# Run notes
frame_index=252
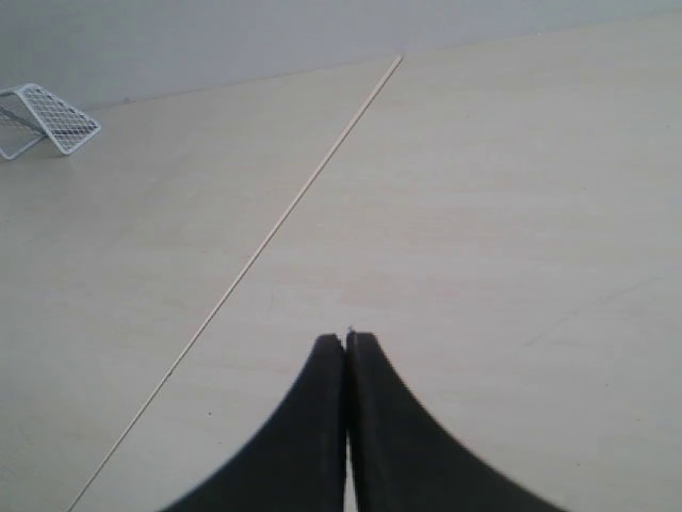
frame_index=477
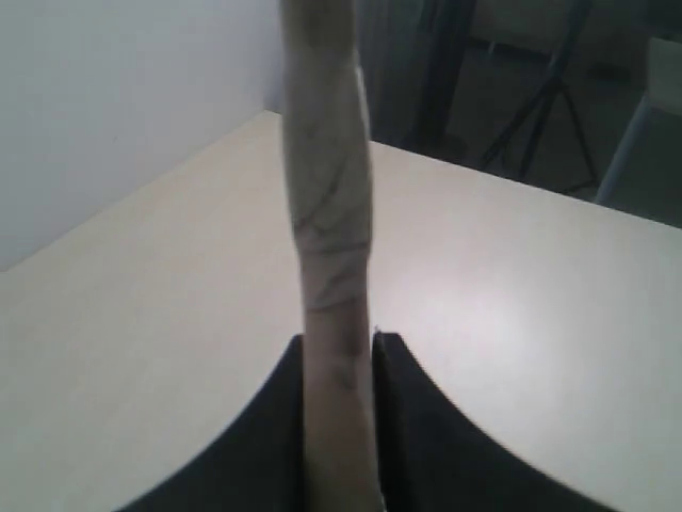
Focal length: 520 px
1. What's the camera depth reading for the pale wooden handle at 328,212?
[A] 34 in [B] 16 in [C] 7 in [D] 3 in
[D]
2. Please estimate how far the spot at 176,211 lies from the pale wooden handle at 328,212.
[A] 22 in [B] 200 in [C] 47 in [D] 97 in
[A]
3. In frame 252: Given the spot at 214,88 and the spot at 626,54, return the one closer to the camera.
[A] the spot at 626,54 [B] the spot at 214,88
[A]
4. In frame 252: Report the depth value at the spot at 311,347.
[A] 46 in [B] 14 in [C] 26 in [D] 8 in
[B]
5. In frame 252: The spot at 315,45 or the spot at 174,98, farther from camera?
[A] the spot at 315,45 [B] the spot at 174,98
[B]
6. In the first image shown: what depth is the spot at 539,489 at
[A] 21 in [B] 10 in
[B]
